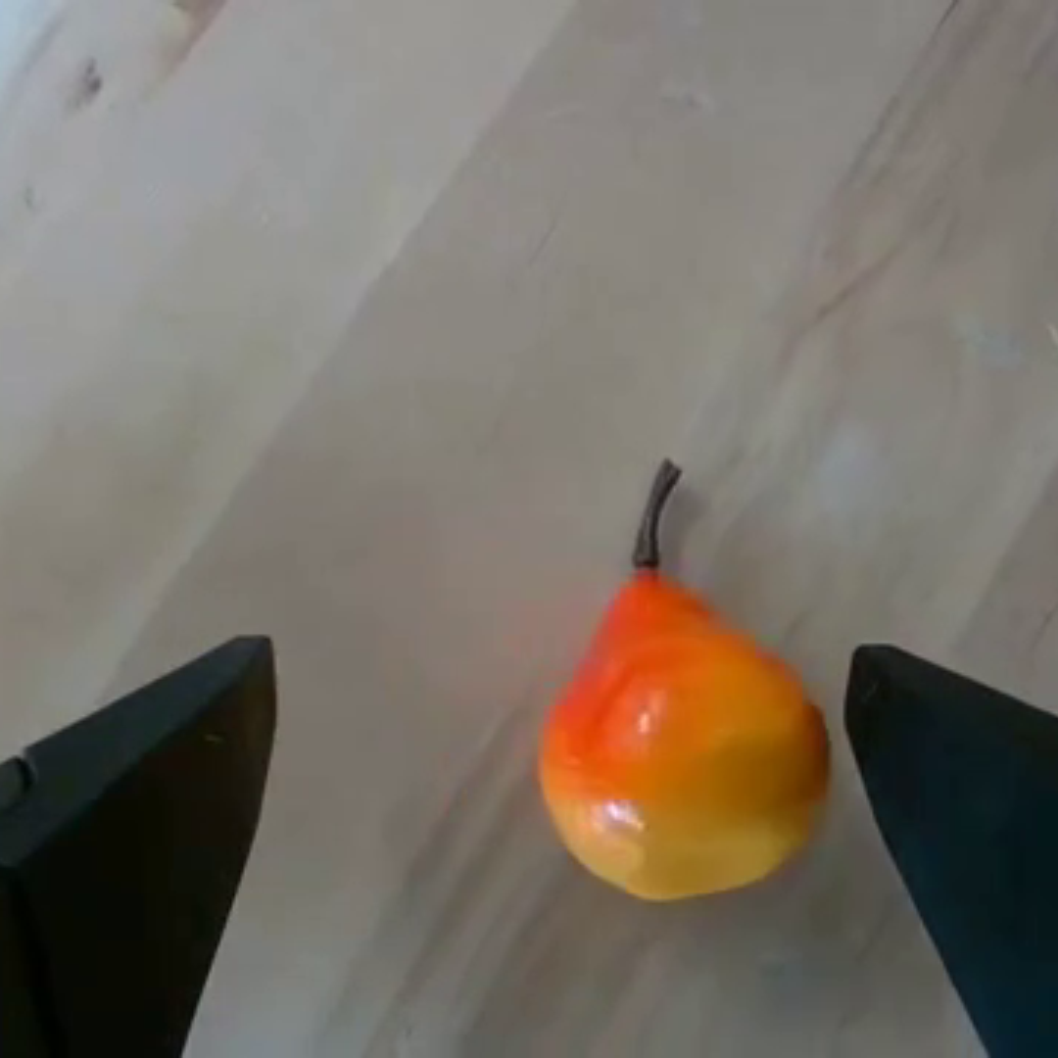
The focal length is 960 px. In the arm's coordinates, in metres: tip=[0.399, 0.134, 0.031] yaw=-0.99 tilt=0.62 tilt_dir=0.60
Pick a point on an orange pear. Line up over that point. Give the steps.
Orange pear: at (683, 745)
Where the gripper would land: (567, 702)
Offset right in the picture ≈ 0.011 m
Offset up in the picture ≈ -0.006 m
Picture right, in the arm's axes = (cos(yaw), sin(yaw)) = (cos(-0.99), sin(-0.99)) = (0.549, -0.836)
Picture up, in the arm's axes = (-sin(yaw), cos(yaw)) = (0.836, 0.549)
Move = offset right · picture right + offset up · picture up = 0.011 · (0.549, -0.836) + (-0.006) · (0.836, 0.549) = (0.001, -0.012) m
Target = tip + move = (0.399, 0.134) + (0.001, -0.012) = (0.400, 0.122) m
Length of the move = √(0.001² + (-0.012)²) = 0.012 m
Lined up before moving (within 0.02 m)? 0.012 < 0.02, so yes
